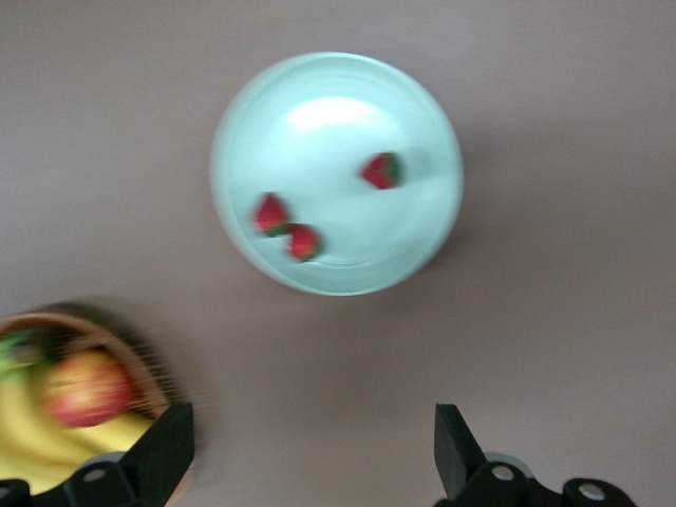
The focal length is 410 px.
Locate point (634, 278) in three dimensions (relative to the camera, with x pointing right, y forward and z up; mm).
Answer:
(255, 353, -18)

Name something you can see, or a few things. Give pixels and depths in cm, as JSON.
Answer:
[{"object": "basket", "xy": [128, 354], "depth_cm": 41.4}, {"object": "apple", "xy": [88, 389], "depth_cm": 38.9}]

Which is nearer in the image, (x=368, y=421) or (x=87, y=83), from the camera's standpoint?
(x=87, y=83)

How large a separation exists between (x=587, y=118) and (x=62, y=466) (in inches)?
23.17

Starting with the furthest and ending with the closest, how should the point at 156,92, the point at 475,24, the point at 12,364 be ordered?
the point at 12,364 → the point at 156,92 → the point at 475,24

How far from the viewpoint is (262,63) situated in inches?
13.05

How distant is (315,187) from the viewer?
1.170 ft

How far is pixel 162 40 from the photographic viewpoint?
1.097ft

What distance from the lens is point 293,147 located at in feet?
1.137

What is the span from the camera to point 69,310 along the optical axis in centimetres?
44.0

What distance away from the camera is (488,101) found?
32.0 cm

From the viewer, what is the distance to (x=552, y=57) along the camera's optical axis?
304mm

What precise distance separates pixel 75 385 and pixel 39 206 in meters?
0.179

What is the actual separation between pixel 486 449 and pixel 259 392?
25.3 centimetres

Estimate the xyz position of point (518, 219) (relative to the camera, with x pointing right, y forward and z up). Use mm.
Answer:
(151, 349, 33)

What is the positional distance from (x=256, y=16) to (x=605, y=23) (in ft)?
0.853

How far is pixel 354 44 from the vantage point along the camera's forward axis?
31.8cm

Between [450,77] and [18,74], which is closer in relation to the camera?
[450,77]
